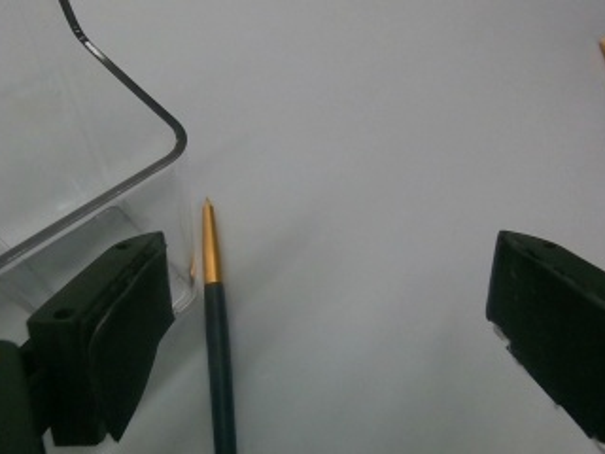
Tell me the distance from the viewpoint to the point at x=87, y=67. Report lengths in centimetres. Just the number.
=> 20.3
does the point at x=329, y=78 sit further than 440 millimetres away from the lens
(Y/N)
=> N.
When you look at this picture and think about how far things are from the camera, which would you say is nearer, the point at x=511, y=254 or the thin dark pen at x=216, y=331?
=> point at x=511, y=254
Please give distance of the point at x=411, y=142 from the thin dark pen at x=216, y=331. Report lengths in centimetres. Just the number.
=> 14.0
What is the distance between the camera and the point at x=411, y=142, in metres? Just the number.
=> 0.217
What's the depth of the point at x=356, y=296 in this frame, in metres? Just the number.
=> 0.168
